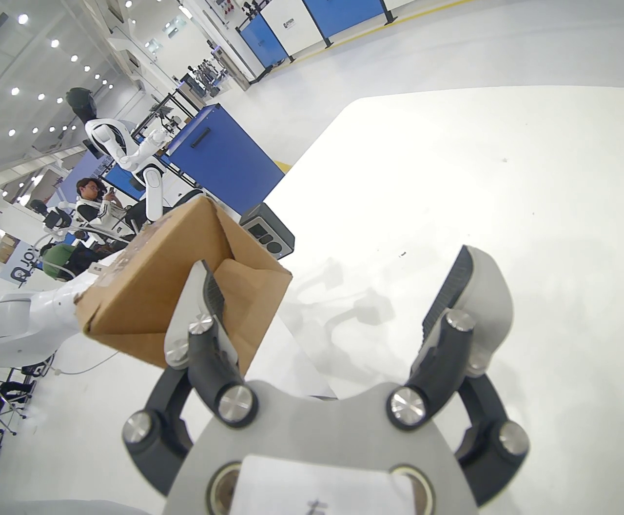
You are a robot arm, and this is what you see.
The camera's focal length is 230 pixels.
Which of these two is further from the camera: the spot at x=196, y=142, the spot at x=111, y=212?
=> spot at x=111, y=212
Give the depth of the spot at x=498, y=27 relative to the camera. Measure in millimeters. No need to be exact. Leave out the unit.
=> 1685
Need depth of the spot at x=540, y=275 from the camera. Measure in millimeters. No need to be exact. Leave out the unit.
=> 250
